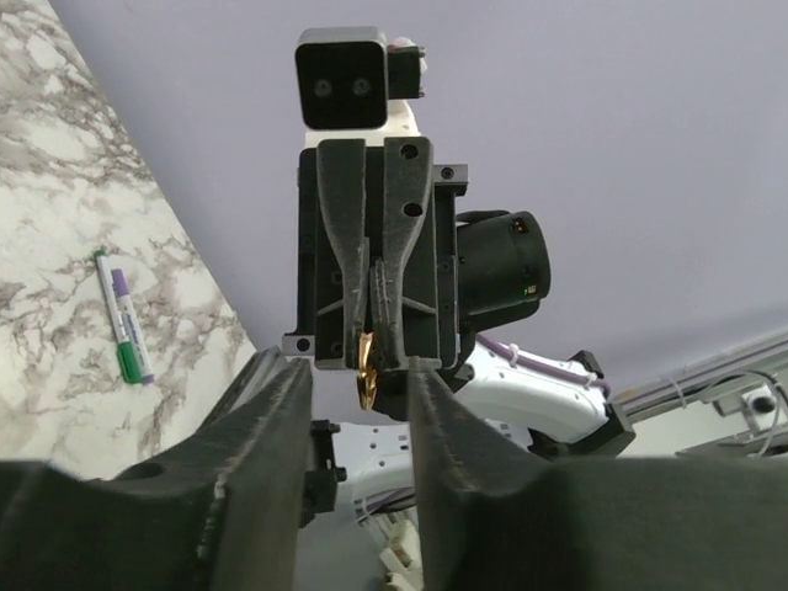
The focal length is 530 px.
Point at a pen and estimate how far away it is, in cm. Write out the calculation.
Pixel: (127, 356)
Edge pixels: (98, 250), (133, 384)
Apparent size = √((133 − 98)² + (384 − 250)²) = 138 px
Physical size ≈ 14.1 cm
Depth = focal length × physical size ÷ apparent size = 530 × 14.1 ÷ 138 = 54.2 cm
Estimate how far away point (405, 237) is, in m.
0.199
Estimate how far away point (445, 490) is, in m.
0.066
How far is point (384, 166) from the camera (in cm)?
22.6
